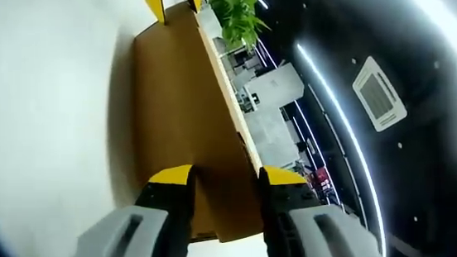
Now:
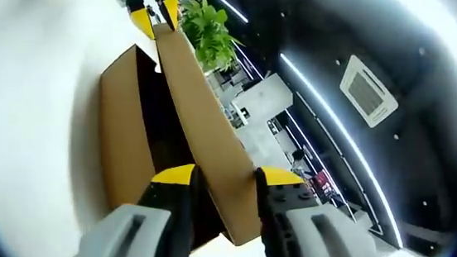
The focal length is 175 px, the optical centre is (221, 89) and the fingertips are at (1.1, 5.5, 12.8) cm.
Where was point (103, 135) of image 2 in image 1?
[136, 99]
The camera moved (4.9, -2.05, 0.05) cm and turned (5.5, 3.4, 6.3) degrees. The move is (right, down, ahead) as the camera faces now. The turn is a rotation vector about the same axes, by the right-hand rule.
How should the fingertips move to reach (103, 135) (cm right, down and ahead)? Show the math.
In image 1: (136, 99)
Lens distortion: too large to triangulate
Estimated depth ≈ 19.0 cm
Right of the camera ≈ -16.2 cm
Down from the camera ≈ 6.4 cm
Offset = (right, down, depth) − fingertips = (-16.2, 6.4, 19.0) − (1.1, 5.5, 12.8) = (-17.3, 0.9, 6.2) cm
Is that point where the fingertips would close? no
